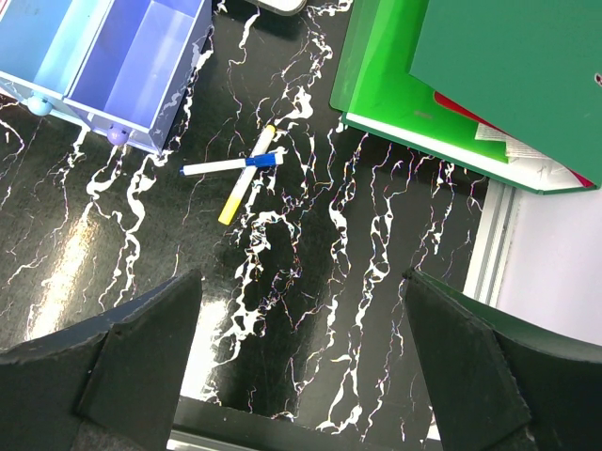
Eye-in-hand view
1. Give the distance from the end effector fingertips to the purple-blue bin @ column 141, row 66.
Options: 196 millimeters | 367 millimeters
367 millimeters
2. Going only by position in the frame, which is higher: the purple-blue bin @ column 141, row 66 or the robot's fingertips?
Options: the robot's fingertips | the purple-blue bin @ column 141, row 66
the purple-blue bin @ column 141, row 66
